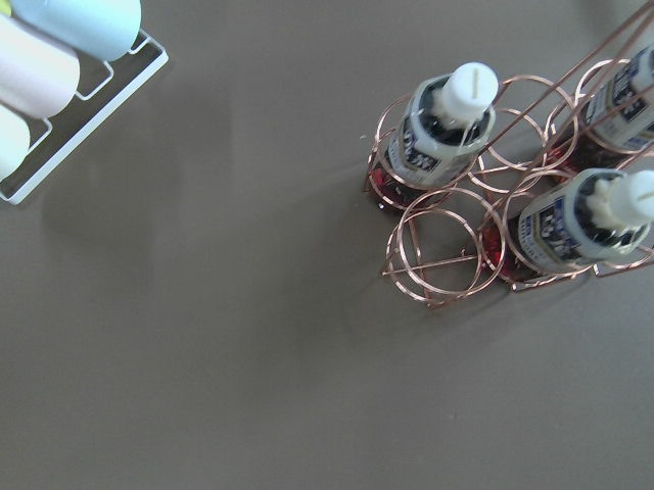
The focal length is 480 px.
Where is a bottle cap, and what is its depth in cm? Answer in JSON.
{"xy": [471, 87], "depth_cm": 29.3}
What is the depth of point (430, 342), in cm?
47.0
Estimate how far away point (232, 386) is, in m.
0.456
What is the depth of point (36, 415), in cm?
44.6
